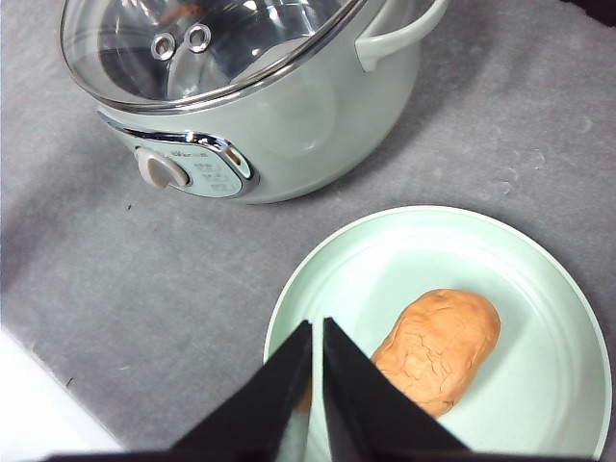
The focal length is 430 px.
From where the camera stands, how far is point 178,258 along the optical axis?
373mm

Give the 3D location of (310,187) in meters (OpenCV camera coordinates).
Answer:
(-0.004, -0.032, 0.322)

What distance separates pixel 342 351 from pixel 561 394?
0.212 metres

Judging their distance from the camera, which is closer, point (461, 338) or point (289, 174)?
point (461, 338)

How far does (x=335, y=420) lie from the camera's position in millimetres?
94

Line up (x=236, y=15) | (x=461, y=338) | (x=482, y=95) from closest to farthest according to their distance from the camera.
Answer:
(x=461, y=338) → (x=482, y=95) → (x=236, y=15)

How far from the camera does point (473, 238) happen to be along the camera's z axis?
293mm

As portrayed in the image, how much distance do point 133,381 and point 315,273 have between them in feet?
0.550

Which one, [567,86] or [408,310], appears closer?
[408,310]

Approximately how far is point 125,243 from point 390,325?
250 millimetres

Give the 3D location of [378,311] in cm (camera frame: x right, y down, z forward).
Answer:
(4.3, 5.7, 30.2)

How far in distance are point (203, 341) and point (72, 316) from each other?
0.134 metres

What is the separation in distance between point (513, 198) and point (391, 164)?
0.094m

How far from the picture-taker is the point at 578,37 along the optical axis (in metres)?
0.345

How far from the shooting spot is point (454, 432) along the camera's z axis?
261mm

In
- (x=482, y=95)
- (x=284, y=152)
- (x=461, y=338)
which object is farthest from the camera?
(x=482, y=95)

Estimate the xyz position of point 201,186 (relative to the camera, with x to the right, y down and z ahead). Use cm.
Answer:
(-8.1, -3.1, 30.7)

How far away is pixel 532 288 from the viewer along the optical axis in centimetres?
27.5

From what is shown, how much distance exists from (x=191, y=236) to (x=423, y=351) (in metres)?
0.230

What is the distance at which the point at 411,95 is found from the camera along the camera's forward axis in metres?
0.368

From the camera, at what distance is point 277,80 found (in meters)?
0.238

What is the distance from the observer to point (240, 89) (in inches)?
9.44
